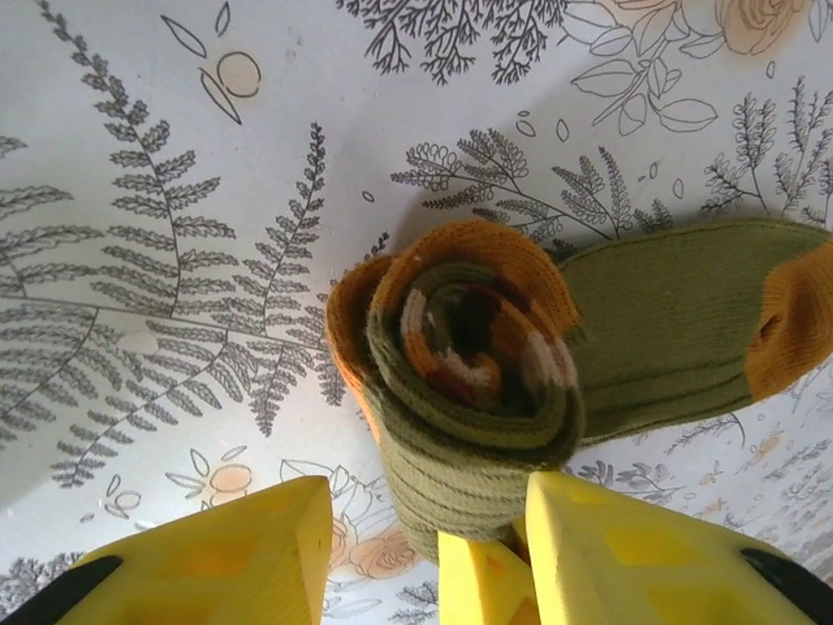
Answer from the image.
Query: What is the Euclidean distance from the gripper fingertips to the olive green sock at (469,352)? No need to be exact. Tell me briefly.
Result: Straight-line range from the fingertips to the olive green sock at (469,352): 31 mm.
